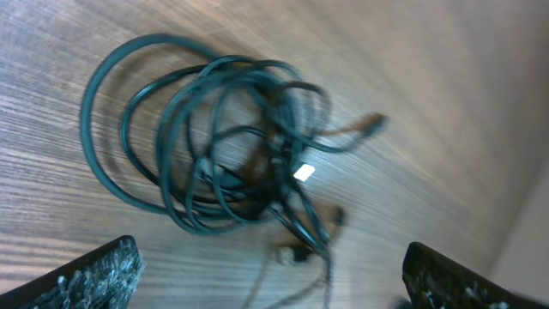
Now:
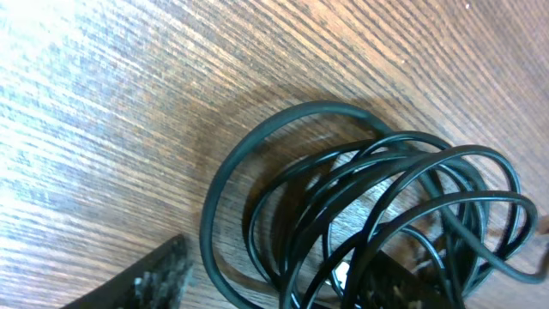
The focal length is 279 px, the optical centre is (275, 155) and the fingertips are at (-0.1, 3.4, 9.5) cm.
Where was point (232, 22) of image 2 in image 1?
out of view
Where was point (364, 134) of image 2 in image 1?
[200, 60]
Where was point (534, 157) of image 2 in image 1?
[339, 75]
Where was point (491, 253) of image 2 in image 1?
[301, 135]
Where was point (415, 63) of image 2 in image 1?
[229, 5]
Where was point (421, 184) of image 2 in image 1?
[253, 96]
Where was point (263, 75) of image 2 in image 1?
[103, 16]
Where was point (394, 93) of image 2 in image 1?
[217, 29]
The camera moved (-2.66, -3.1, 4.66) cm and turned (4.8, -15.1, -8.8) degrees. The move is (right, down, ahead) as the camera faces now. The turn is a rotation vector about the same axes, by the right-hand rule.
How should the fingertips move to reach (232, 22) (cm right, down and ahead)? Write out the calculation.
Match in image 1: out of view, so can't triangulate
Estimated depth ≈ 8.2 cm
Right of the camera = (x - centre x) * depth / focal length = (232 - 275) * 8.2 / 279 = -1.3 cm
Down from the camera = (y - centre y) * depth / focal length = (22 - 155) * 8.2 / 279 = -3.9 cm
Offset = (right, down, depth) - fingertips = (-1.3, -3.9, 8.2) - (-0.1, 3.4, 9.5) = (-1.2, -7.3, -1.3) cm
Would closing now pinch that exact spot? no
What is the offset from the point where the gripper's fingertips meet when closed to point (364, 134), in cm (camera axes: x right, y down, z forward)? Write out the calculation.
Match in image 1: (200, 60)
Lens distortion: small
Corrected for the turn = (200, 60) rotated by (-4.8, 15.1, 8.8) degrees = (289, 83)
Shift in x = 289 - 364 = -75 px
Pixels from centre = 289 - 275 = 14 px
Depth = (focal length * move right - pixels from centre * move ahead) / shift = (279 * (-2.66) - 14 * 4.66) / (-75) = (-742.14 - 65.24) / (-75) = -807.38 / (-75) = 10.8 cm
Right of the camera = (x - centre x) * depth / focal length = (364 - 275) * 10.8 / 279 = 3.4 cm
Down from the camera = (y - centre y) * depth / focal length = (134 - 155) * 10.8 / 279 = -0.8 cm
Offset = (right, down, depth) - fingertips = (3.4, -0.8, 10.8) - (-0.1, 3.4, 9.5) = (3.5, -4.2, 1.3) cm
Would closing now pinch that exact spot? no
